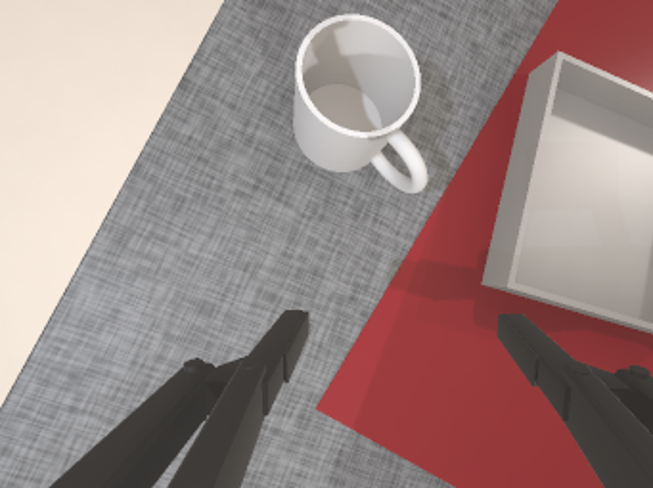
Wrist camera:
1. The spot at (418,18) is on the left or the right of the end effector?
Right, no doubt.
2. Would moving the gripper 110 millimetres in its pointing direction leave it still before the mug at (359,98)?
yes
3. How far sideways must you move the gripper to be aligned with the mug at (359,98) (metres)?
0.024 metres to the left or so.
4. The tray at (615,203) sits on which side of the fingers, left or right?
Right for the tray at (615,203).
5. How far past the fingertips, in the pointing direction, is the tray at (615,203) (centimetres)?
Roughly 18.3 centimetres ahead of the tips.
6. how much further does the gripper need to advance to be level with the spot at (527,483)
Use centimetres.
Approximately 11.4 centimetres.
